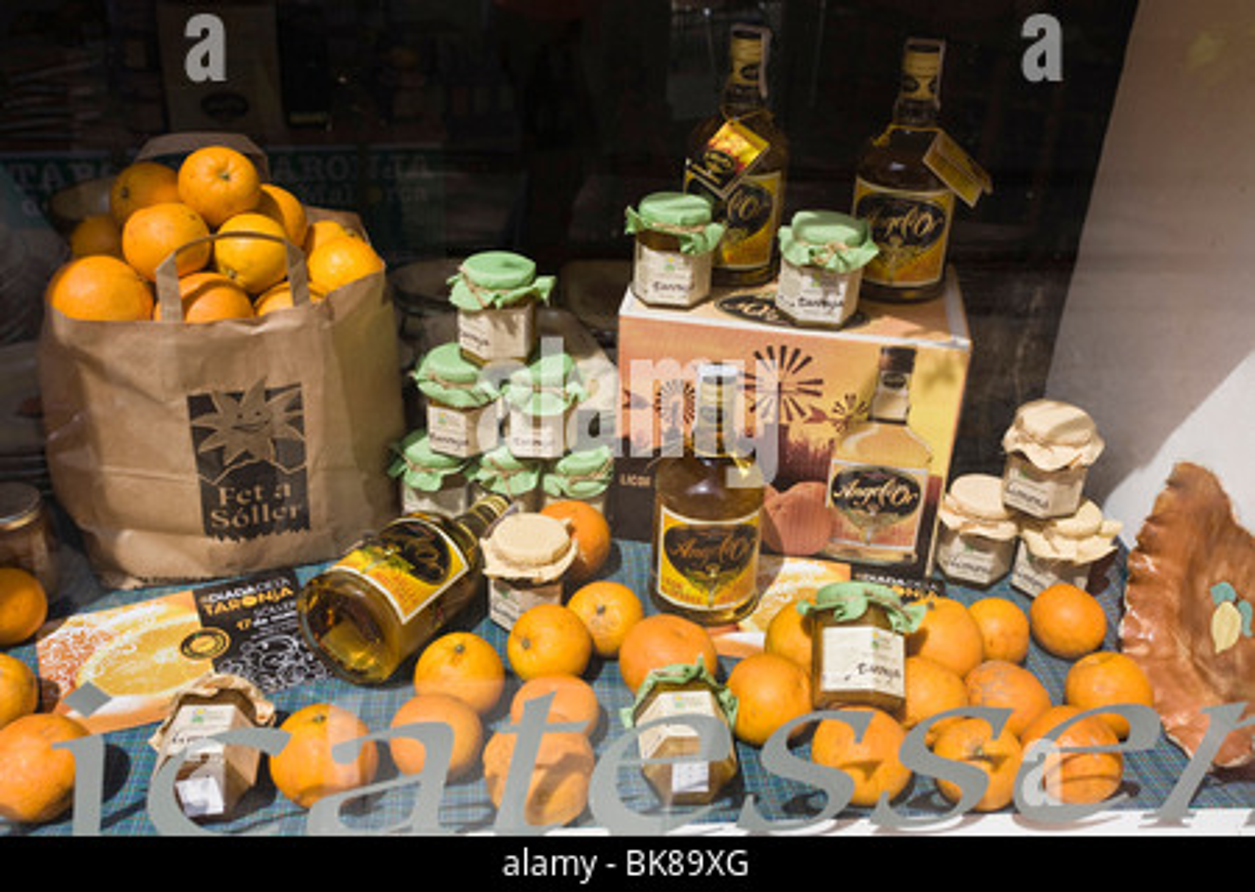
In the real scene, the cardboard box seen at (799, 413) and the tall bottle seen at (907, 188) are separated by 0.24 m, point to point.
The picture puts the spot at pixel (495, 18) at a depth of 1.71 m.
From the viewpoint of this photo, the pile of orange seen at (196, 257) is 1.60 m away.
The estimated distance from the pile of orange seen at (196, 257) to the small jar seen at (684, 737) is 0.66 m.
